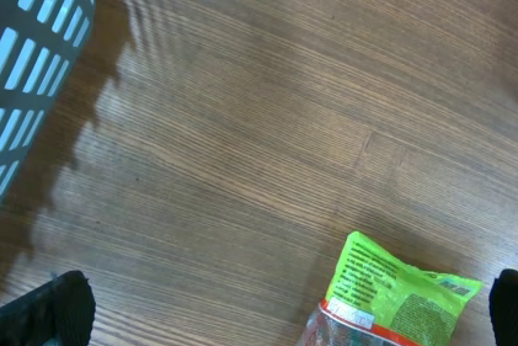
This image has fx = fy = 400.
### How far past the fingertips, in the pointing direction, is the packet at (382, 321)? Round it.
Along where the gripper points, the separation between its tips and the packet at (382, 321) is 17 cm.

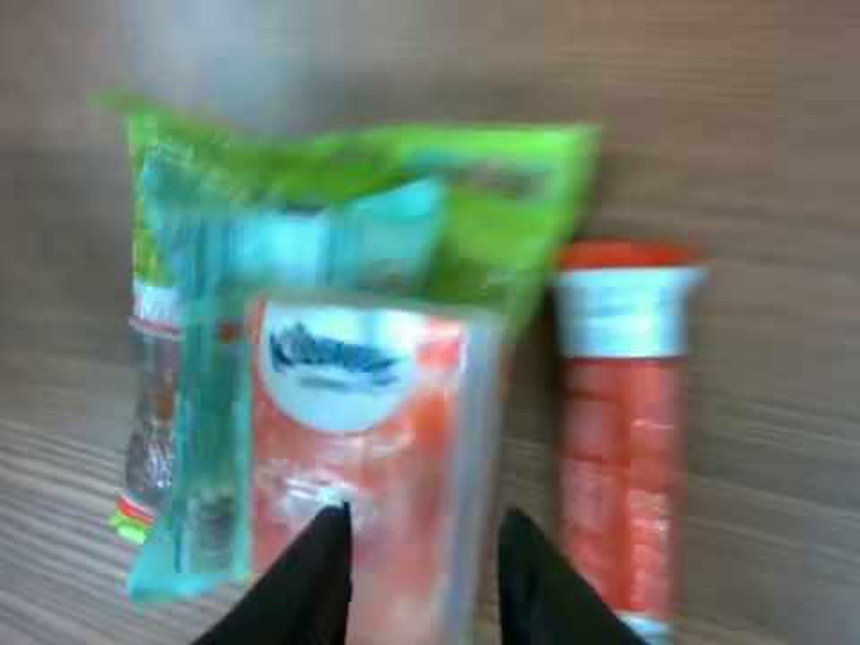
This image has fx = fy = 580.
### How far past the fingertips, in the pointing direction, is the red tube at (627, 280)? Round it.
Along where the gripper points, the separation between its tips and the red tube is 7 cm.

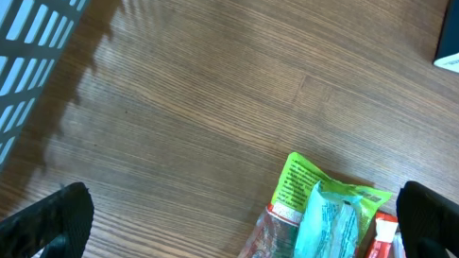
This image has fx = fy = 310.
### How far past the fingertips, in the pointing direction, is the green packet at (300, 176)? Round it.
Along where the gripper points, the separation between its tips and the green packet at (300, 176) is 19 cm.

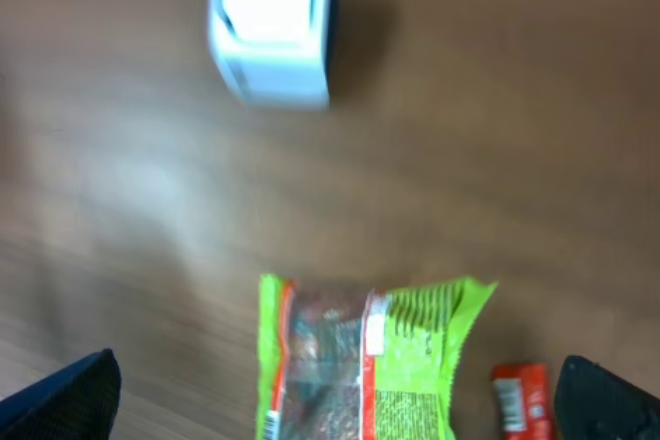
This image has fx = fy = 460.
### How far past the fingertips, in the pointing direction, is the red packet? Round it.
Along where the gripper points, the separation between its tips and the red packet is 17 cm.

